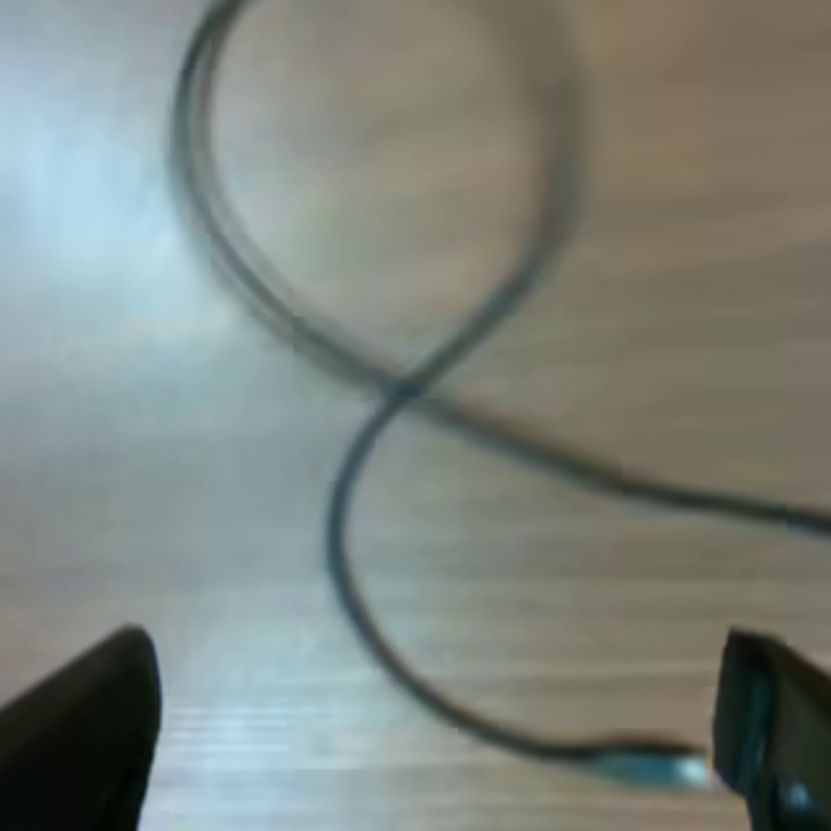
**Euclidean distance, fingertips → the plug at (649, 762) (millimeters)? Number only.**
185

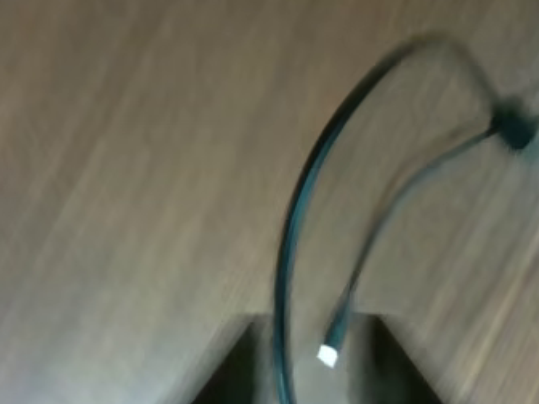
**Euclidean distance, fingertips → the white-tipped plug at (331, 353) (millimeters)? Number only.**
219

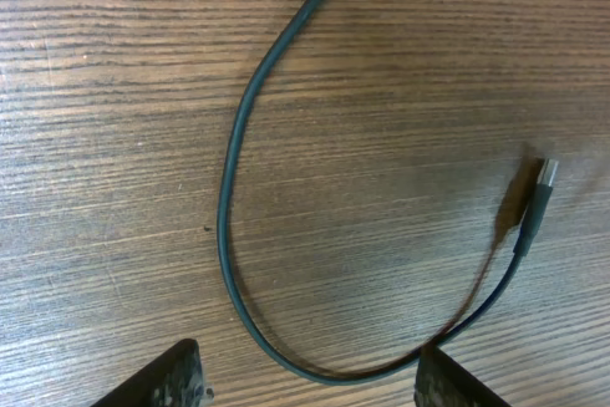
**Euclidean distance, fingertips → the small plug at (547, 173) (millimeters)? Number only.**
167

